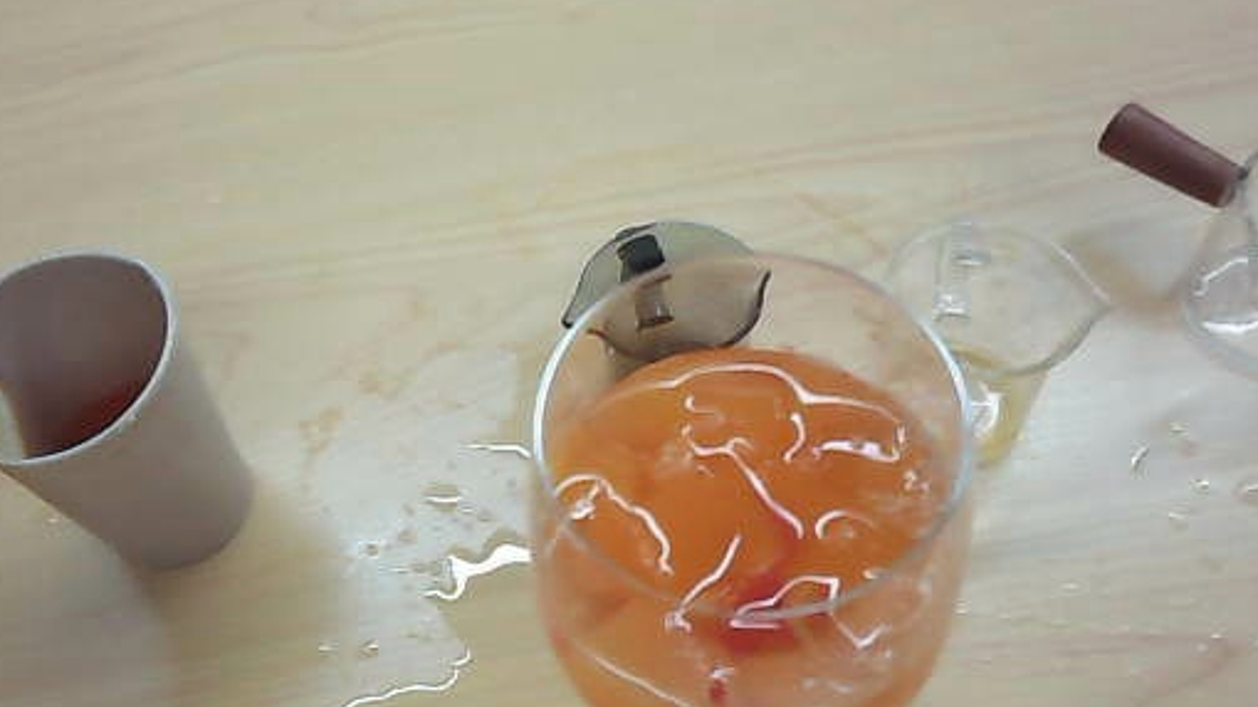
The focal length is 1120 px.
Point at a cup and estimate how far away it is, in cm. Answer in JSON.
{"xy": [72, 334], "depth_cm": 36.7}
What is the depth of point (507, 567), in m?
0.381
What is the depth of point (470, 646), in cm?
36.8
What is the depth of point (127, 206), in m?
0.490
